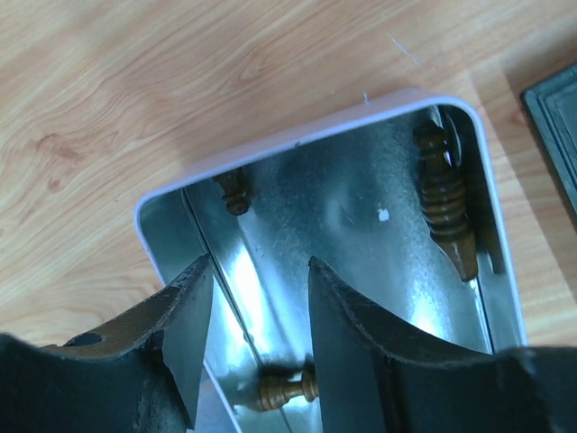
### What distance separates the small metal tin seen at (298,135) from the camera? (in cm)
Looks like 12.3 cm.

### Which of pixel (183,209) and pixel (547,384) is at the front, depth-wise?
That would be pixel (547,384).

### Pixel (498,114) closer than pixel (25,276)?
Yes.

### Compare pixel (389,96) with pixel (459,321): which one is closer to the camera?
Pretty sure it's pixel (389,96).

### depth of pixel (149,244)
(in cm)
13.6 cm.

